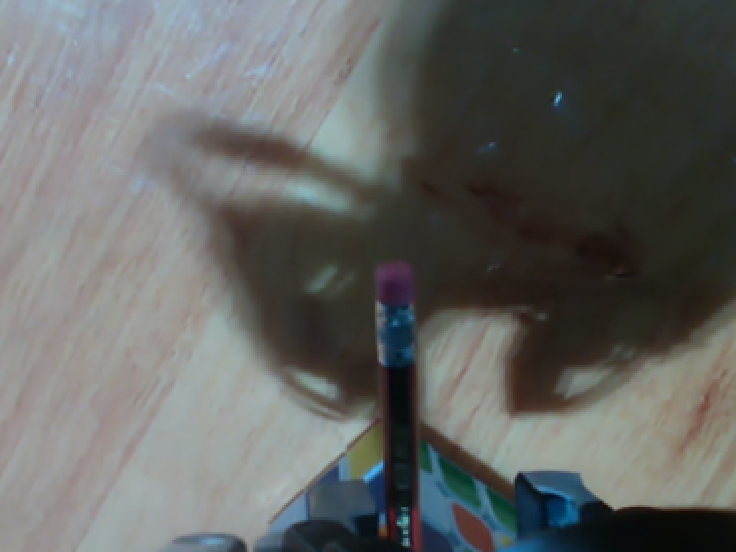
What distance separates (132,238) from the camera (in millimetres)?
230

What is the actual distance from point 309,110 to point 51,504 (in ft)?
0.47

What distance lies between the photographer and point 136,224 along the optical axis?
0.23 meters

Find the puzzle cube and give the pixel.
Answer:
(453,502)

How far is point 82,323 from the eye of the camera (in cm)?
24.0

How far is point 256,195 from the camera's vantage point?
22.8cm

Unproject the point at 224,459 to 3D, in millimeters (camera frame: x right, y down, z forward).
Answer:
(-42, 54, 265)

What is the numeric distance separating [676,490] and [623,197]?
0.10m

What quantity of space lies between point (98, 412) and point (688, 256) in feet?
0.54

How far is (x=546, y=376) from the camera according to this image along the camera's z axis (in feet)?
0.86

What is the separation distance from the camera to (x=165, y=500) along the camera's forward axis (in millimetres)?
270

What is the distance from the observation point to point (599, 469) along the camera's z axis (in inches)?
10.95

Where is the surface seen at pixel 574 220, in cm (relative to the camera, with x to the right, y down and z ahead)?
(5.2, -1.4, 23.9)

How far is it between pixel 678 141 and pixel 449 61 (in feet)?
0.20

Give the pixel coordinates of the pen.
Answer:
(394, 400)

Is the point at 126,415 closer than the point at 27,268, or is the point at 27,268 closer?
the point at 27,268

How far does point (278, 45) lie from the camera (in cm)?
21.1

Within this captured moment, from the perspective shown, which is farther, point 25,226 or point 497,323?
point 497,323

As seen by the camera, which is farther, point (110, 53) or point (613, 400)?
point (613, 400)
